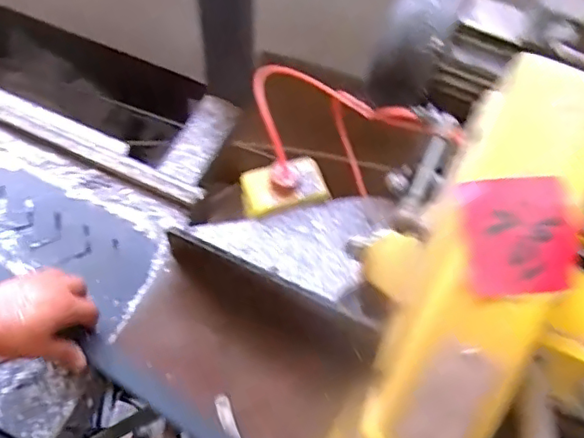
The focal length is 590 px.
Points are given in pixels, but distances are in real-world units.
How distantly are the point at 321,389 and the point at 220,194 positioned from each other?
80.3 cm

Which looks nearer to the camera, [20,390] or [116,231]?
[20,390]

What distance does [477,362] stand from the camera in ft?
0.868

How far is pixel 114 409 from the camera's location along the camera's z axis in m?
1.197

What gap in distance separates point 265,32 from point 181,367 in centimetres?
71.4

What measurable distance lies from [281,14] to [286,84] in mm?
423

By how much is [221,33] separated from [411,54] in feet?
1.015

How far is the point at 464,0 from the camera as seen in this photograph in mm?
587

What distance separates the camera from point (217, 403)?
645 millimetres

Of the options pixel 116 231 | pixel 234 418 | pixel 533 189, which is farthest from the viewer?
pixel 116 231

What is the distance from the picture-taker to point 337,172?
1192 millimetres

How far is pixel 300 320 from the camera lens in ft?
2.215

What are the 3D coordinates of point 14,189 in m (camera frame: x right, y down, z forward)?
(-0.360, -0.038, 0.758)

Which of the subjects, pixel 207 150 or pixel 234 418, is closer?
pixel 234 418

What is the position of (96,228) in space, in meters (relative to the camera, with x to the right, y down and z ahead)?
(-0.245, 0.012, 0.736)

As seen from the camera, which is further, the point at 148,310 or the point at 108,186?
the point at 108,186

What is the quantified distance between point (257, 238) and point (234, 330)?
0.374 ft

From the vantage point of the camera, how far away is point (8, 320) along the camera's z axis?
21.47 inches

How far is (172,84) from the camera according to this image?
5.181 ft

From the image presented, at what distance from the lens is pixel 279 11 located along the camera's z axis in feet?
3.591

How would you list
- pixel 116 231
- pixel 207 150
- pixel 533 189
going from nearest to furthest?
1. pixel 533 189
2. pixel 116 231
3. pixel 207 150

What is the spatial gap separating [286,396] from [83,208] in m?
0.343

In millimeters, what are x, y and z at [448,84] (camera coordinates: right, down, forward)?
(154, -132, 577)
